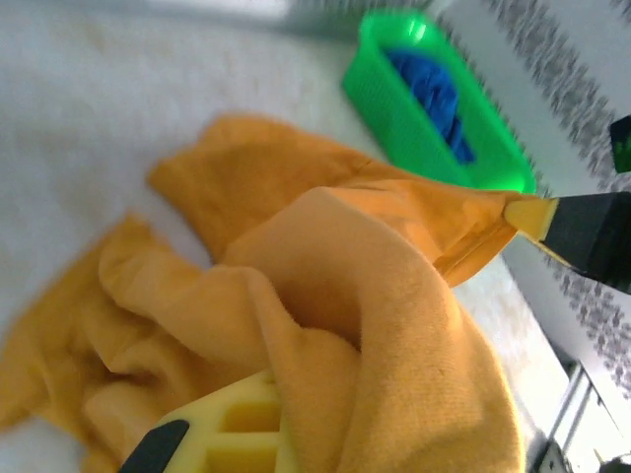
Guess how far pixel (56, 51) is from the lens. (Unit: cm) 36.7
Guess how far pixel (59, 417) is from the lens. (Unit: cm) 25.3
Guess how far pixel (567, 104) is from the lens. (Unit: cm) 63.6
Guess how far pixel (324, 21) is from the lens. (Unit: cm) 65.7
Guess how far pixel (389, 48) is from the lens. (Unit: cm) 59.2
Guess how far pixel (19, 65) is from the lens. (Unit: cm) 34.1
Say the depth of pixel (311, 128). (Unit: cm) 53.8
